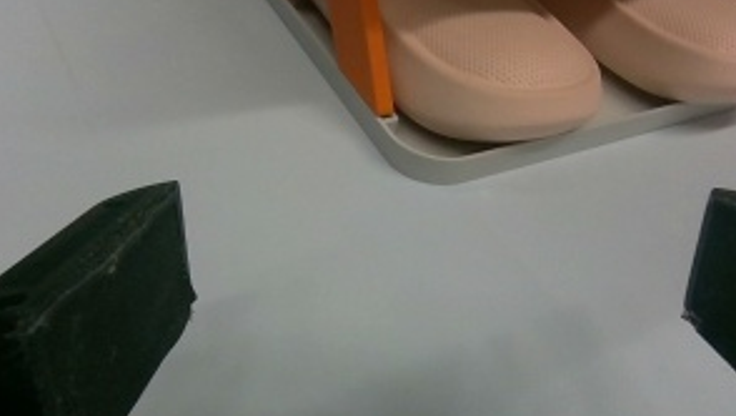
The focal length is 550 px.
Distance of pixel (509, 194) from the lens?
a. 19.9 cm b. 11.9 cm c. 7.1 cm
a
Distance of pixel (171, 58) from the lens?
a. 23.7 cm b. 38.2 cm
a
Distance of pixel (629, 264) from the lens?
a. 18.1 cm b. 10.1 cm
a
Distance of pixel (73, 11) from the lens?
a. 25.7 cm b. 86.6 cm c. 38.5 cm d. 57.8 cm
a
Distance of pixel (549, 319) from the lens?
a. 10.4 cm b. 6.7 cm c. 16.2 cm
c
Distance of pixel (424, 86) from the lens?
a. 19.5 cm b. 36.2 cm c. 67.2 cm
a
